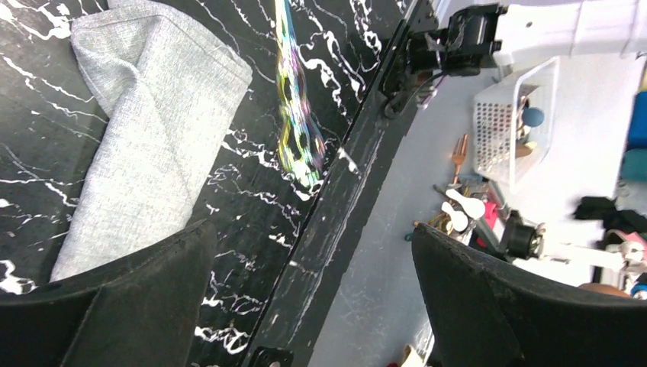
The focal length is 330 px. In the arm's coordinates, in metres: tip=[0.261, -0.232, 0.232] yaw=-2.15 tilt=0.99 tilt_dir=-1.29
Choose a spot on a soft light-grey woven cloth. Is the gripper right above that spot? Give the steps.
Soft light-grey woven cloth: at (167, 78)
Spot straight below the gripper: (160, 177)
Error right in the image ≈ 0.013 m
Error up in the image ≈ 0.081 m
Image right, in the arm's axes = (cos(yaw), sin(yaw)) = (cos(-2.15), sin(-2.15)) = (-0.547, -0.837)
Image up, in the arm's axes = (-sin(yaw), cos(yaw)) = (0.837, -0.547)
Move = error right × image right + error up × image up = 0.013 × (-0.547, -0.837) + 0.081 × (0.837, -0.547) = (0.061, -0.055) m
Goal = tip + move = (0.261, -0.232) + (0.061, -0.055) = (0.322, -0.287) m
Distance to move = √(0.061² + (-0.055)²) = 0.082 m
Lined up (within 0.02 m)? 0.082 ≥ 0.02, so no
